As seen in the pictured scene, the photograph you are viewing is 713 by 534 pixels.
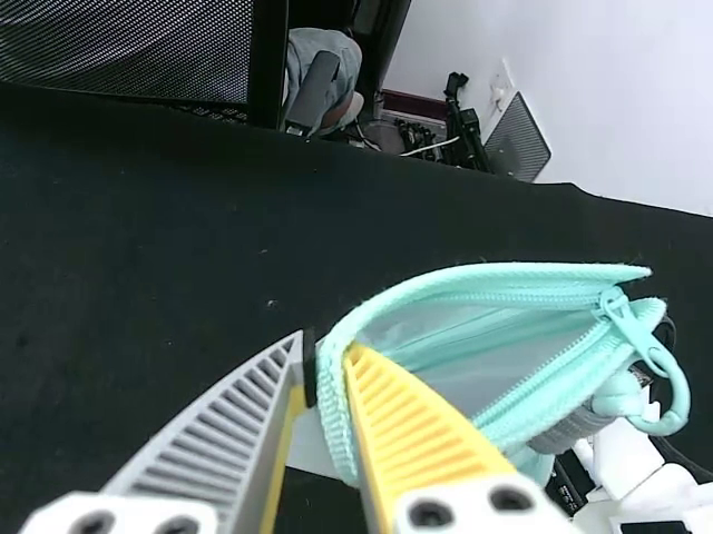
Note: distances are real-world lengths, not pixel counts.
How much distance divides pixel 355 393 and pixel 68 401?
0.23 m

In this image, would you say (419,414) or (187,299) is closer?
(419,414)

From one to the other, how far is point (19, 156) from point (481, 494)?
0.37 meters

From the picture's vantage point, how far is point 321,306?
338mm

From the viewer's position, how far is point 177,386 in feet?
0.95

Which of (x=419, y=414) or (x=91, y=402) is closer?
(x=419, y=414)

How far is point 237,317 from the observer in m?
0.32

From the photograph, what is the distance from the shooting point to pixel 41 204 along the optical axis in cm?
32.4

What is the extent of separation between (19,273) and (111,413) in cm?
10.4

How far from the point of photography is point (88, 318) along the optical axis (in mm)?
298

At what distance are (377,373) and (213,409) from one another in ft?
0.12

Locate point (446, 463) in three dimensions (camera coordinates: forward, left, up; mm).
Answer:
(88, -17, -35)

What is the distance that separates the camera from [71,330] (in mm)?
293

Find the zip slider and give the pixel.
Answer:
(615, 303)

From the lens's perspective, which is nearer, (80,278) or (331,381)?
(331,381)

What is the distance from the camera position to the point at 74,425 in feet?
0.88

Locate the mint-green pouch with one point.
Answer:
(501, 334)

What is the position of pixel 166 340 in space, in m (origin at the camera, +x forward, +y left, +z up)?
(0.300, 0.105, -0.047)

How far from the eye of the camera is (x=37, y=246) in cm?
31.1
